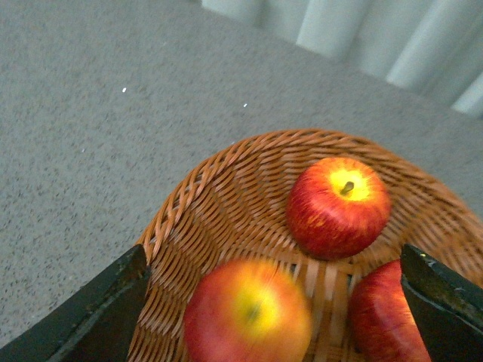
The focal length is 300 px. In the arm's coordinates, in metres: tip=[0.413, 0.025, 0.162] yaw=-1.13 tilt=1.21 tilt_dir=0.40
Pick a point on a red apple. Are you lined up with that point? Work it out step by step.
Red apple: pixel (386, 335)
Spot straight below the gripper: (238, 308)
Offset right in the picture ≈ 0.083 m
Offset up in the picture ≈ -0.007 m
Picture right, in the arm's axes = (cos(yaw), sin(yaw)) = (cos(-1.13), sin(-1.13)) = (0.427, -0.904)
Picture up, in the arm's axes = (-sin(yaw), cos(yaw)) = (0.904, 0.427)
Move = offset right × picture right + offset up × picture up = 0.083 × (0.427, -0.904) + (-0.007) × (0.904, 0.427) = (0.029, -0.078) m
New position = tip + move = (0.413, 0.025) + (0.029, -0.078) = (0.442, -0.053) m
Distance to move = √(0.029² + (-0.078)²) = 0.083 m
Lined up (within 0.02 m)? 0.083 ≥ 0.02, so no
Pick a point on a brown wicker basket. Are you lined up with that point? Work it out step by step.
Brown wicker basket: pixel (222, 215)
Spot straight below the gripper: (238, 308)
Offset right in the picture ≈ -0.009 m
Offset up in the picture ≈ 0.080 m
Picture right, in the arm's axes = (cos(yaw), sin(yaw)) = (cos(-1.13), sin(-1.13)) = (0.427, -0.904)
Picture up, in the arm's axes = (-sin(yaw), cos(yaw)) = (0.904, 0.427)
Move = offset right × picture right + offset up × picture up = -0.009 × (0.427, -0.904) + 0.080 × (0.904, 0.427) = (0.068, 0.042) m
New position = tip + move = (0.413, 0.025) + (0.068, 0.042) = (0.481, 0.067) m
Distance to move = √(0.068² + 0.042²) = 0.080 m
Lined up (within 0.02 m)? 0.080 ≥ 0.02, so no
